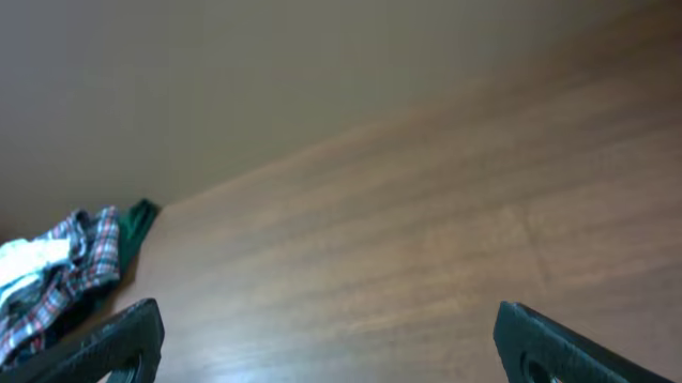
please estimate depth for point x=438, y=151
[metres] 0.454 metres.
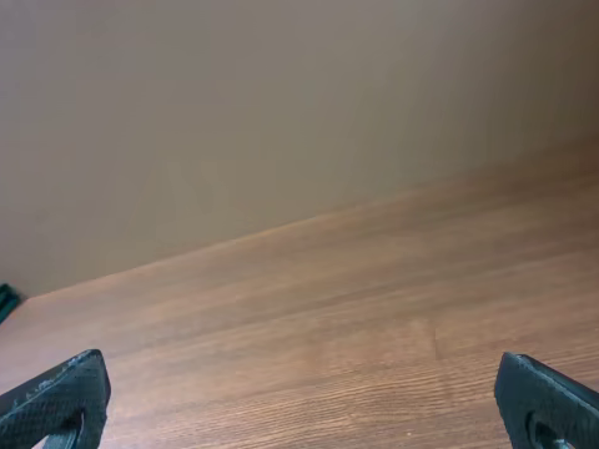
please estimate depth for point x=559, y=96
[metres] 0.534 metres.
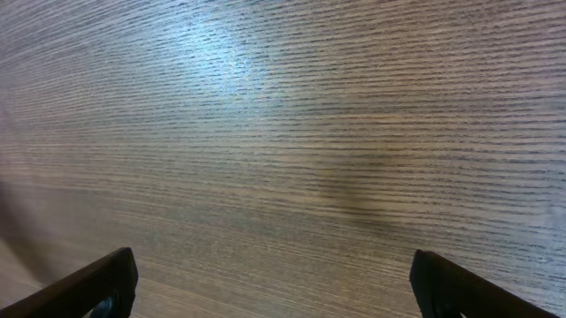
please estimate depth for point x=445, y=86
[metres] 0.106 metres.
